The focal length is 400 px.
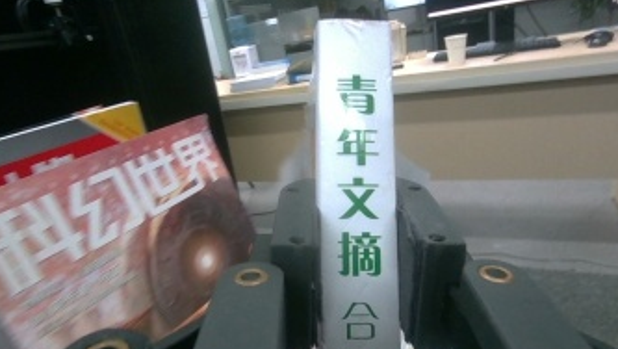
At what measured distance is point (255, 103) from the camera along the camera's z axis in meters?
1.675

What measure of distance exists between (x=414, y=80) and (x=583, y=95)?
518mm

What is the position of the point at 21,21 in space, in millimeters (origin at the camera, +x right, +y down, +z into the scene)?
(-768, -408, 1089)

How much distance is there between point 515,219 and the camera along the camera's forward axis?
1791 mm

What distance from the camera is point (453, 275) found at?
0.077 meters

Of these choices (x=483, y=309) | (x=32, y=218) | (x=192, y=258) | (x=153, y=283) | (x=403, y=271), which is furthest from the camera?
(x=192, y=258)

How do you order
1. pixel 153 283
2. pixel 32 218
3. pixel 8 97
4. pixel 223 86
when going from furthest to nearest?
pixel 223 86, pixel 8 97, pixel 153 283, pixel 32 218

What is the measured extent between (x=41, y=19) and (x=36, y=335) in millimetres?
1209

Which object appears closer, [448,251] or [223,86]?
[448,251]

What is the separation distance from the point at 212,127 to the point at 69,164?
3.712ft

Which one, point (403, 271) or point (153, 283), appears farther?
point (153, 283)

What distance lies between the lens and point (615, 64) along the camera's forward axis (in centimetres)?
116.4

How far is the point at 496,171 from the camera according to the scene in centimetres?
143.9

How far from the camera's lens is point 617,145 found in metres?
1.270

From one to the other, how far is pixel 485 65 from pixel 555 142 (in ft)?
1.135

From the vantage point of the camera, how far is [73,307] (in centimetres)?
22.4

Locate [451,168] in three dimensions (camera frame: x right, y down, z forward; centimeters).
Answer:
(53.1, -2.3, 149.4)

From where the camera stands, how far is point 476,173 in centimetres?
147.0

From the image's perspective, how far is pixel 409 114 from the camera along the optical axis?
1.467 meters

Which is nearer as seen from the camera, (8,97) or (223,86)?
(8,97)

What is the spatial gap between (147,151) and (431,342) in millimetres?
247

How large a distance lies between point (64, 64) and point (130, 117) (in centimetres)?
103.8

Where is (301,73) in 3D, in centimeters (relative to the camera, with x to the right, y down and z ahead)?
(-3.0, -42.0, 169.5)
